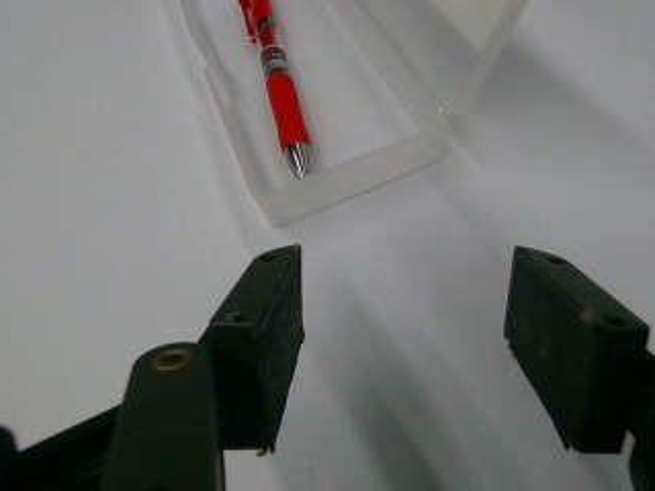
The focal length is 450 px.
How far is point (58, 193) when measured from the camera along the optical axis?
0.618 ft

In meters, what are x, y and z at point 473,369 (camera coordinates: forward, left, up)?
(0.127, -0.043, -0.036)

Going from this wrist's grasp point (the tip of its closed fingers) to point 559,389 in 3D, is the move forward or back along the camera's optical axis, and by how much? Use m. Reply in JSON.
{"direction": "back", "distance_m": 0.035}

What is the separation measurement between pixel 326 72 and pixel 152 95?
0.081m

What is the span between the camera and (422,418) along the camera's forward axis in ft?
0.402

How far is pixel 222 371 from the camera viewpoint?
0.072 m

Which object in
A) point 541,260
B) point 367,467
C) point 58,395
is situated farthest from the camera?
point 58,395

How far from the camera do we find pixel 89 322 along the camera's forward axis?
0.513ft

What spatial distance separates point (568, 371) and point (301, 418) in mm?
79

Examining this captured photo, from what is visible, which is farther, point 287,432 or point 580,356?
point 287,432

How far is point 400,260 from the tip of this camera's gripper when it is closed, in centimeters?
3.7

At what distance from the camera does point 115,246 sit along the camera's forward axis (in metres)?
0.170

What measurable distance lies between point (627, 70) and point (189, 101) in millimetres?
187

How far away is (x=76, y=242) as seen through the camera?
174mm

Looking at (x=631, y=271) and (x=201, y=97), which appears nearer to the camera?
(x=631, y=271)

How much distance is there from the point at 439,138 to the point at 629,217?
0.227ft

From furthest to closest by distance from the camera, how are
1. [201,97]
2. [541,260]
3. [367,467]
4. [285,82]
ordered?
[201,97]
[285,82]
[367,467]
[541,260]

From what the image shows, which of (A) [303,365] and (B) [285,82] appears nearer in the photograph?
(A) [303,365]

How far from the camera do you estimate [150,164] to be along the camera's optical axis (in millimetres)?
188

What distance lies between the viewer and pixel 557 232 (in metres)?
0.143

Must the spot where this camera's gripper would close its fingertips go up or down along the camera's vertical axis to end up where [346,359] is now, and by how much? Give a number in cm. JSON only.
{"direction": "down", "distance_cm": 2.6}

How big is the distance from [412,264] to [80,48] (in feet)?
0.688

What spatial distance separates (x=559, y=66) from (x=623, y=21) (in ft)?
0.136

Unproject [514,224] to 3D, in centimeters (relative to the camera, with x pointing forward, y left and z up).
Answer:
(14.7, -6.4, 0.7)

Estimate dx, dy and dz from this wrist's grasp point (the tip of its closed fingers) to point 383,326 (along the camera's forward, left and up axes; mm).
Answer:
(26, 0, -17)

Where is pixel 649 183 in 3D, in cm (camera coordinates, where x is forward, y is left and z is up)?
(14.6, -11.2, 2.2)

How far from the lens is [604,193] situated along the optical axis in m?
0.147
